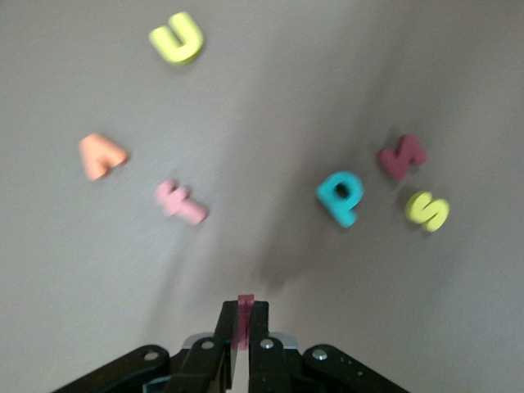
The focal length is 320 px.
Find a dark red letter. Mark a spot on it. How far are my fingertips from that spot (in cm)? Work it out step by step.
Where the fingertips would meet: at (244, 320), depth ≈ 16.4 cm
Dark red letter: at (401, 156), depth ≈ 19.9 cm
Forward = object depth − fingertip depth = 19.9 − 16.4 = 3.5 cm
Right of the fingertips ≈ 9.7 cm
Down from the fingertips ≈ -9.0 cm
Straight-line distance = √(forward² + right² + down²) = √(3.5² + 9.7² + (-9.0)²) = 13.7 cm
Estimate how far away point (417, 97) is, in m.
0.203
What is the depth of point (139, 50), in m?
0.193
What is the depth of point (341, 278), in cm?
20.9
